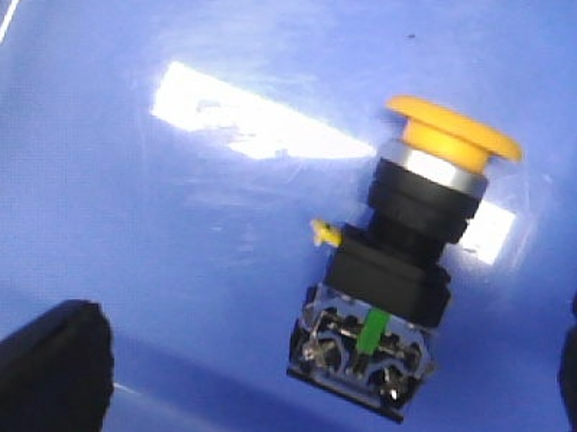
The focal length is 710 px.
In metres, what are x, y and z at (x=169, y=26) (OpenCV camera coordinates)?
(-0.034, -0.055, 0.209)

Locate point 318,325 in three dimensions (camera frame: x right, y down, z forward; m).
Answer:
(0.008, 0.028, 0.181)

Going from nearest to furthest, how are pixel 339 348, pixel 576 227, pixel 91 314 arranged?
pixel 91 314 → pixel 339 348 → pixel 576 227

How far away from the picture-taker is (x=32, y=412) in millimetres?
88

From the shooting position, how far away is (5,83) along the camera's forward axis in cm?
21.2

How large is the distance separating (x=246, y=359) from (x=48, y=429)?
121 millimetres

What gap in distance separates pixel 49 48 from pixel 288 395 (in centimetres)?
12.2

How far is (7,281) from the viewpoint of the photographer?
21.4cm

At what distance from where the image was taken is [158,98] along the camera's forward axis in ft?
0.687

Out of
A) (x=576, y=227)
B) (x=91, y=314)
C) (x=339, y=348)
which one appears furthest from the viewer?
(x=576, y=227)

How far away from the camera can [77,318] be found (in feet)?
0.340

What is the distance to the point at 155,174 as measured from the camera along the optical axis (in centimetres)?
21.0

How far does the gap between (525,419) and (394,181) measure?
8.6 centimetres

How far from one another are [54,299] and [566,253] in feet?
0.490

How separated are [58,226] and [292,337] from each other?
78mm

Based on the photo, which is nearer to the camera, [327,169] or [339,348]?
[339,348]

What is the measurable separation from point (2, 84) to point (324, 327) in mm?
117

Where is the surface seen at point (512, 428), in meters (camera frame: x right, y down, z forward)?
(0.066, 0.062, 0.207)

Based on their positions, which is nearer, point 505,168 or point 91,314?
point 91,314

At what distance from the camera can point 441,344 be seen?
20.7cm

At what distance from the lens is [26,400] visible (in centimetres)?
8.7

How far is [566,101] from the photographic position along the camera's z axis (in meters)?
0.200
